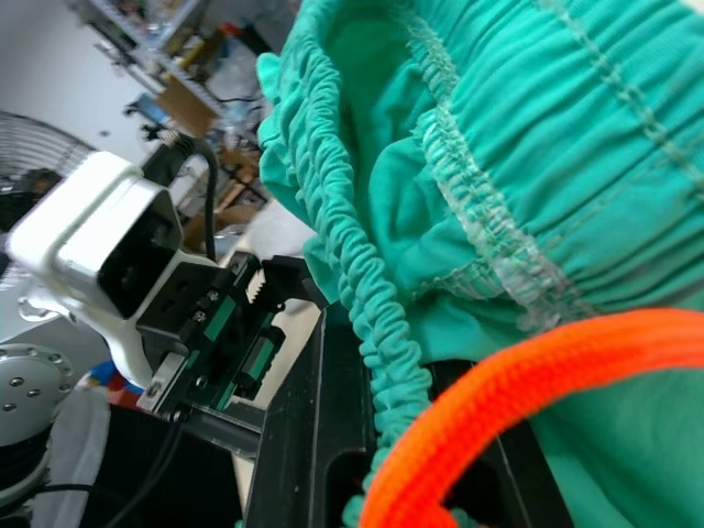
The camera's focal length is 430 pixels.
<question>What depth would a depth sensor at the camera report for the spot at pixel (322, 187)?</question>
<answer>~7.7cm.</answer>
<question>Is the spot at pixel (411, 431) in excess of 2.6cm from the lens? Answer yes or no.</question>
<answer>Yes.</answer>
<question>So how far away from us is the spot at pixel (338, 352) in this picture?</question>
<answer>~6.6cm.</answer>
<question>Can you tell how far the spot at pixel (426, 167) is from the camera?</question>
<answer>~7.4cm.</answer>
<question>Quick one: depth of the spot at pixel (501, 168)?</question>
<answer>~6.9cm.</answer>
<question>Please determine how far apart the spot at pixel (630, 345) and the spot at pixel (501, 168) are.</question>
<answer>~3.7cm.</answer>
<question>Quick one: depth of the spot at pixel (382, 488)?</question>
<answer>~6.1cm.</answer>
